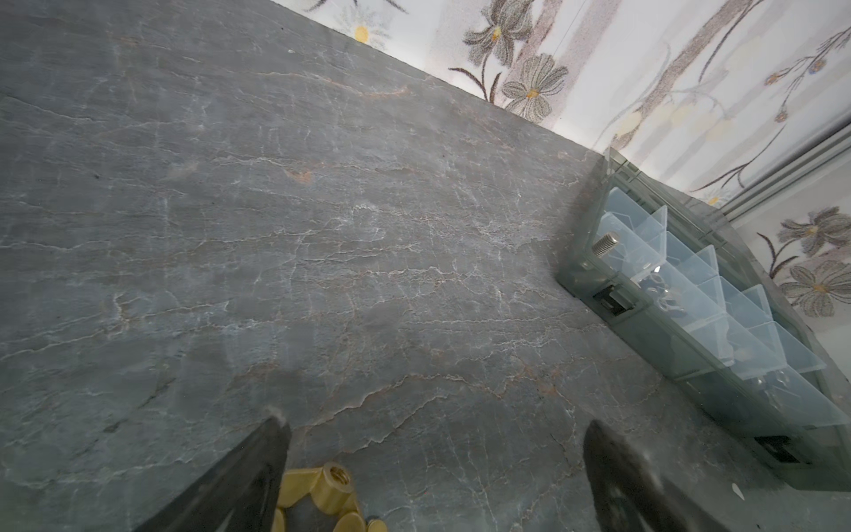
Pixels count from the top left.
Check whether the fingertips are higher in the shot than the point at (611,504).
Yes
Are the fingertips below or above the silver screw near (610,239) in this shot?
Below
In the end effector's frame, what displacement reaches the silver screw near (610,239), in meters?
0.171 m to the right, then 0.024 m down, then 0.205 m forward
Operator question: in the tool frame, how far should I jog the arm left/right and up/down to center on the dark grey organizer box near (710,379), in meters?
0.244 m to the right, then 0.116 m down
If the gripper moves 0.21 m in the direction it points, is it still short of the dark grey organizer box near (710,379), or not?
No
